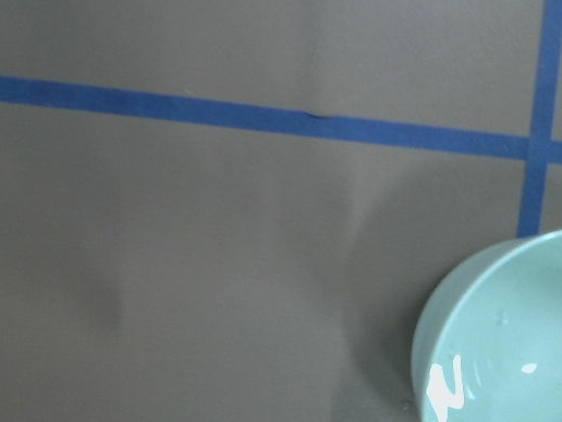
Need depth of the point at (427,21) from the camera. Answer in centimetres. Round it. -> 20 cm.
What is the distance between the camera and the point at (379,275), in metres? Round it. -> 0.21 m.
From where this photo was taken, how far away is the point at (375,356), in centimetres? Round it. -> 21 cm.
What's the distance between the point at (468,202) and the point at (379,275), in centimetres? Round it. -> 5 cm.
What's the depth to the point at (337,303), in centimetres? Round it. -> 21 cm.
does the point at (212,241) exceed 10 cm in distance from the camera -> Yes.
